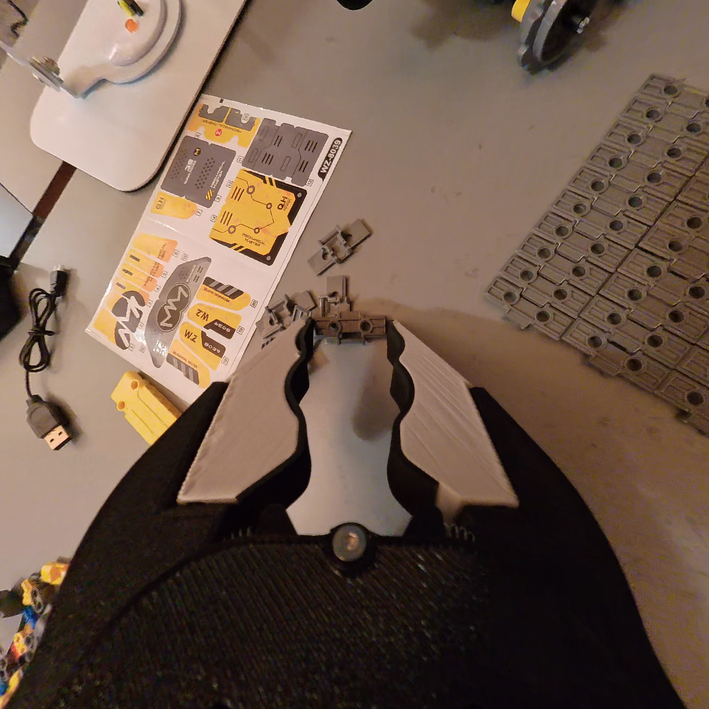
The camera sees pixel 44,22 at a depth of 0.276m.
The extra depth of pixel 117,51 over pixel 670,328 is 0.106m.
Looking through the camera, pixel 471,344 is about 0.146m away.
